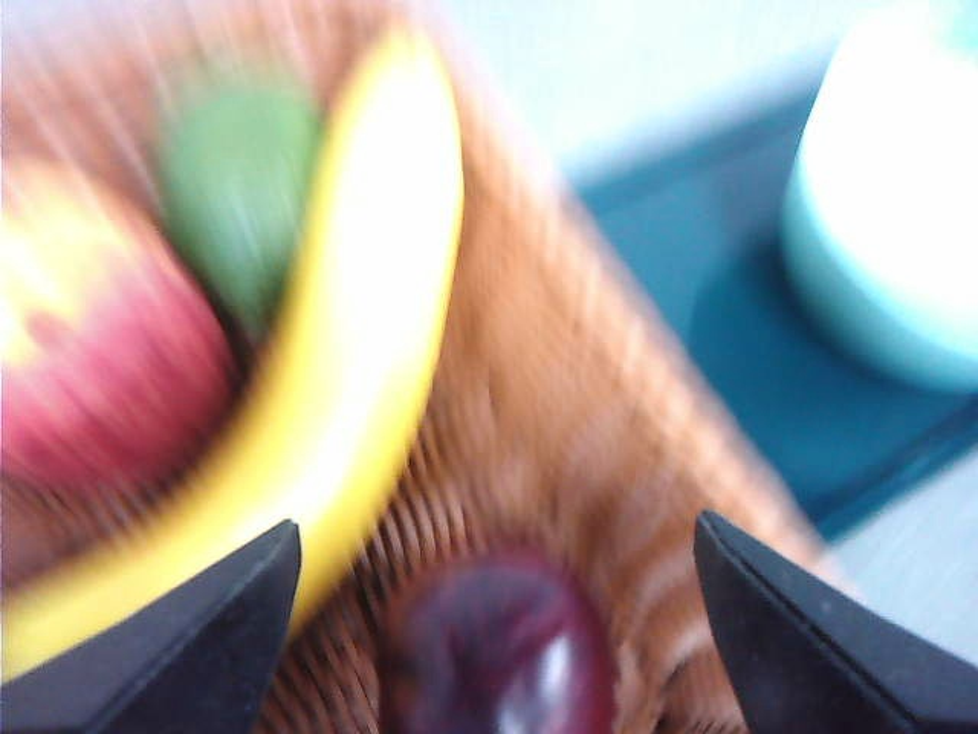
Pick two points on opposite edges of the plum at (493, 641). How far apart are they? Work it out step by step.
True size ≈ 5.2 cm
Opposite edges: (382, 641), (605, 641)
Size in the image = 605 - 382 = 223 px
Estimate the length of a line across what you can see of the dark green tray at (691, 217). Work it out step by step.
True size ≈ 15.7 cm
Opposite edges: (701, 141), (884, 501)
Size in the image = √((884 - 701)² + (501 - 141)²) = 404 px
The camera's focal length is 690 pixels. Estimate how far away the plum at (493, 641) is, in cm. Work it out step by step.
Depth = focal length × true size / size in the image = 690 × 5.2 / 223 = 16.1 cm
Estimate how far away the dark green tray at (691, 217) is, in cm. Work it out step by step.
Depth = focal length × true size / size in the image = 690 × 15.7 / 404 = 26.8 cm
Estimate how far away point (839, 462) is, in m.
0.23
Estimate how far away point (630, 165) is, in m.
0.28
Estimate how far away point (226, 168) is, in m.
0.20
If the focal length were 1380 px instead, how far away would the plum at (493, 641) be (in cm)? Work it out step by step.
Depth = focal length × true size / size in the image = 1380 × 5.2 / 223 = 32.2 cm
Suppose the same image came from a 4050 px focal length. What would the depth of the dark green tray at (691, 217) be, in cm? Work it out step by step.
Depth = focal length × true size / size in the image = 4050 × 15.7 / 404 = 157.4 cm
